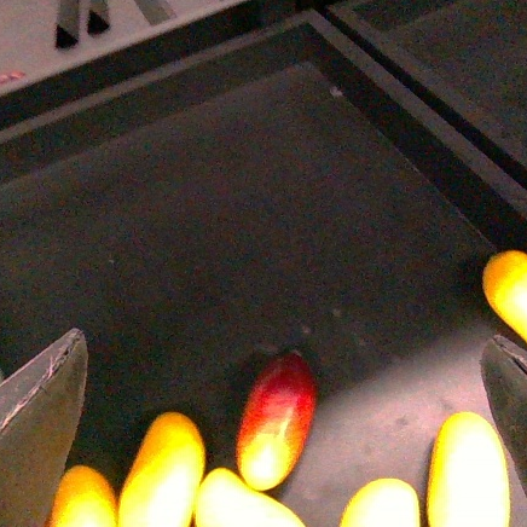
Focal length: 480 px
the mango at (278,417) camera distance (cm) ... 40.7
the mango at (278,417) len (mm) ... 123
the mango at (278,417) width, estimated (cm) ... 6.0
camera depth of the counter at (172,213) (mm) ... 640
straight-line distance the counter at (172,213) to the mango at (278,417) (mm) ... 324
